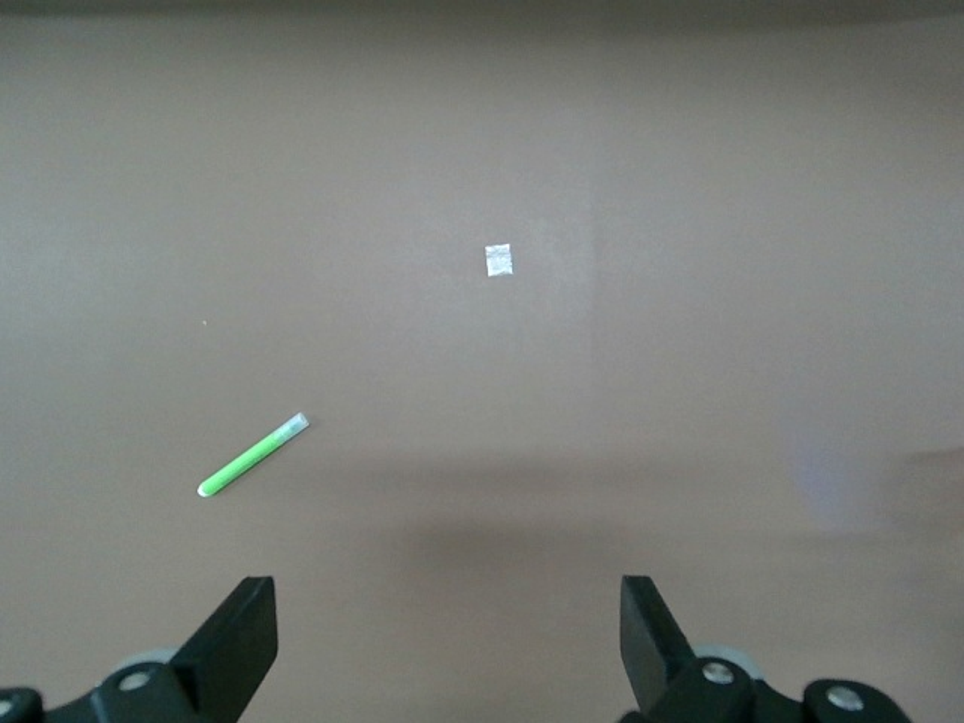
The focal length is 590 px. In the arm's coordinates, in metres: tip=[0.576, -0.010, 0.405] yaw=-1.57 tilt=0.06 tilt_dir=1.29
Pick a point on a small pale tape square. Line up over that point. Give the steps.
Small pale tape square: pixel (497, 255)
Where the gripper would land: (503, 401)
Error right in the image ≈ -0.003 m
Error up in the image ≈ 0.143 m
Image right, in the arm's axes = (cos(yaw), sin(yaw)) = (cos(-1.57), sin(-1.57)) = (0.001, -1.000)
Image up, in the arm's axes = (-sin(yaw), cos(yaw)) = (1.000, 0.001)
Move = error right · image right + error up · image up = -0.003 · (0.001, -1.000) + 0.143 · (1.000, 0.001) = (0.143, 0.003) m
Goal = tip + move = (0.576, -0.010) + (0.143, 0.003) = (0.719, -0.007) m
Distance to move = √(0.143² + 0.003²) = 0.143 m
Lined up before moving (within 0.02 m)? 0.143 ≥ 0.02, so no
